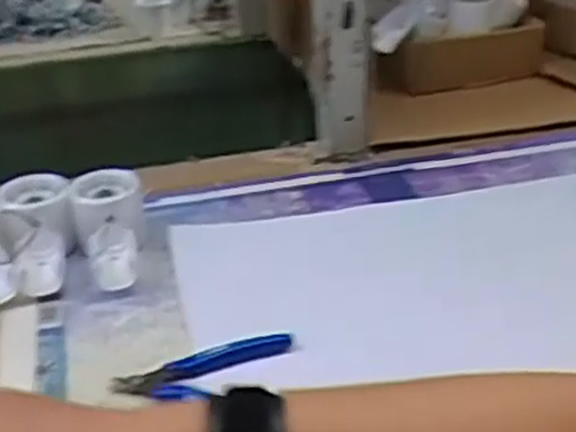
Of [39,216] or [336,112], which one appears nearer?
[39,216]

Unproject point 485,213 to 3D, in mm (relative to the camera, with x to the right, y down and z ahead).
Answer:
(179, -3, 726)

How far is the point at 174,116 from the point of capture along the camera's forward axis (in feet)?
3.332

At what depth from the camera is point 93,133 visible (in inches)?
40.66

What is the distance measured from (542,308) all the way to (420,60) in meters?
0.349

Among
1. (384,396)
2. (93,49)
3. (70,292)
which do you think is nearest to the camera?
(384,396)

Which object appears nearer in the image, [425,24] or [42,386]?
[42,386]

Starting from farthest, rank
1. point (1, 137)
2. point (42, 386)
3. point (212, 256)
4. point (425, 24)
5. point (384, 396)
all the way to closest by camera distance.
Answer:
point (1, 137), point (425, 24), point (212, 256), point (42, 386), point (384, 396)

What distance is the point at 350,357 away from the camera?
0.745 metres

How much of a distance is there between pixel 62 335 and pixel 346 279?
266mm

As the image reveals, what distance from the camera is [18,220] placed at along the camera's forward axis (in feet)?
2.032

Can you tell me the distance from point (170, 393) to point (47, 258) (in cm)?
19.7

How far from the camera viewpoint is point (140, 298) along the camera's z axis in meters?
0.613

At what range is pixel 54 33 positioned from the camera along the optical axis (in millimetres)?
1248

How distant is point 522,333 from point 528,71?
393 mm

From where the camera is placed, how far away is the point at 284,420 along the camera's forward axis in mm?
348

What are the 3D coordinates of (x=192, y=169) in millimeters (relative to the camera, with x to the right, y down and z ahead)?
(-98, -48, 809)

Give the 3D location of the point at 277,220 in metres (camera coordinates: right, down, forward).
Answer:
(-0.010, 0.004, 0.700)

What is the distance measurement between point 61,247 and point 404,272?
305 mm

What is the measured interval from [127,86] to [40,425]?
0.910 m

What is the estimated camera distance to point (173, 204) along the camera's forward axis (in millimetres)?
738

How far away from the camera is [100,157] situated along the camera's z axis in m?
1.086

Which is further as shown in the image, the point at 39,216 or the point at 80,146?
the point at 80,146
